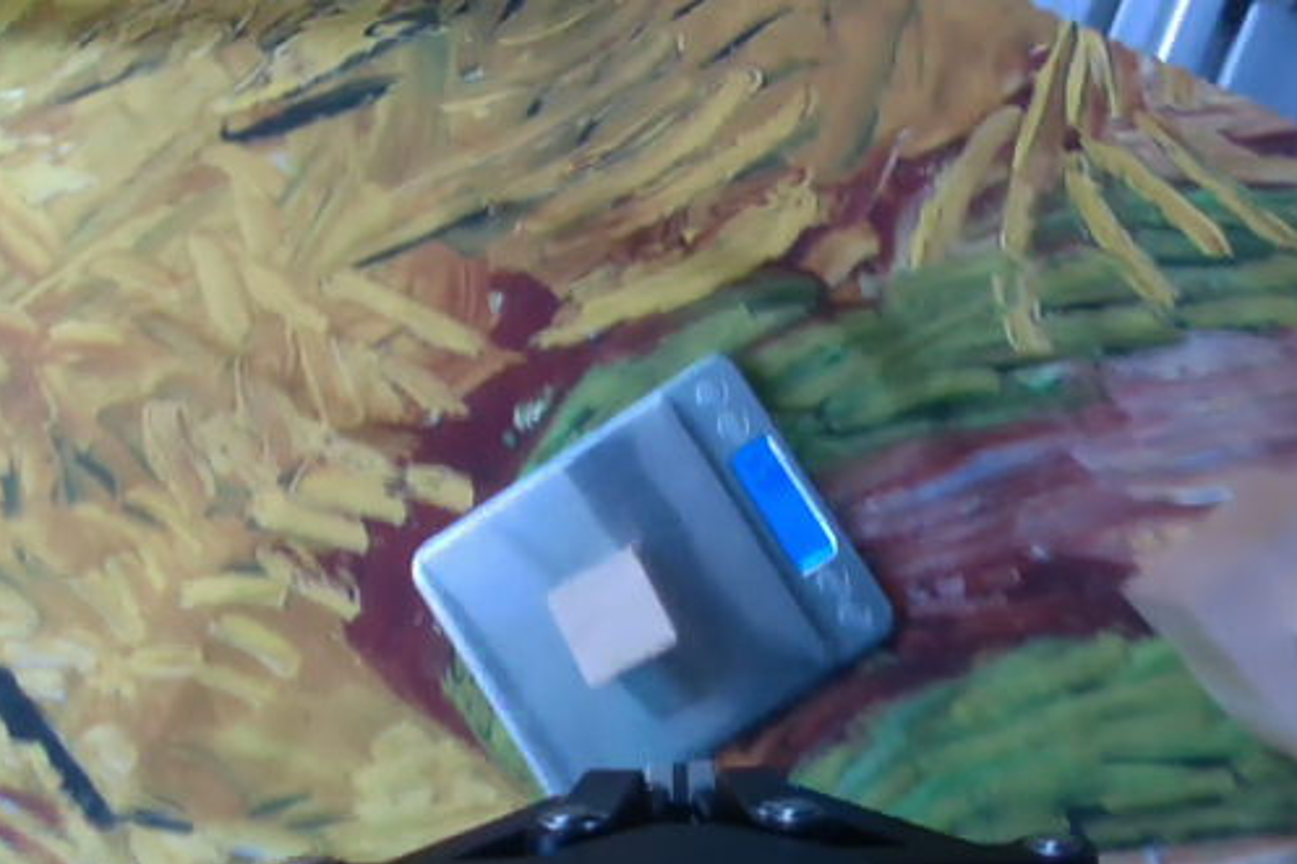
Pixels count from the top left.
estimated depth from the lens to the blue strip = 38 centimetres
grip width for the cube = 3 centimetres
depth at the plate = 38 centimetres
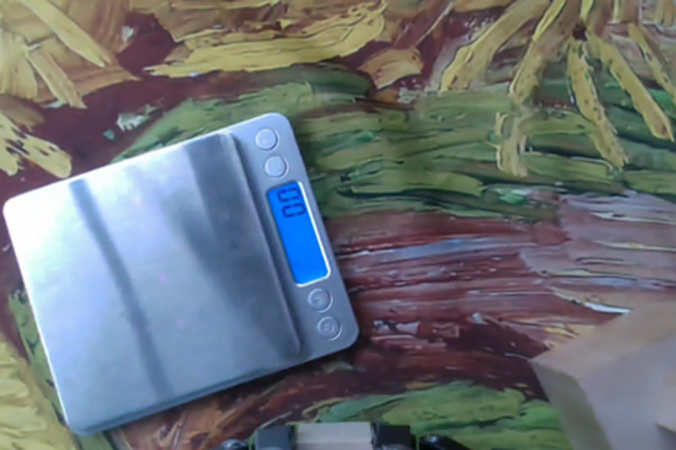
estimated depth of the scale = 27 centimetres
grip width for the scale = 12 centimetres
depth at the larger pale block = 21 centimetres
